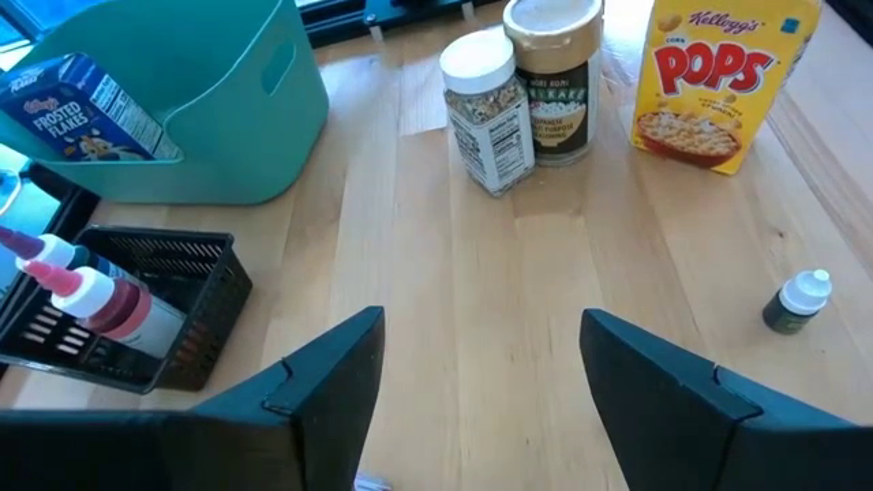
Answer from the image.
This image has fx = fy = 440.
Ranked by vertical place in the image, with rank 1 nearest the top edge, which of the white cap located at x=478, y=60 or the bottle located at x=116, y=308 has the lower-numbered rank?
Answer:
The white cap
If the camera turned toward the black bin located at x=186, y=265 and badly overshot, from which edge of the view would the black bin located at x=186, y=265 leave, right or left?
Answer:
Right
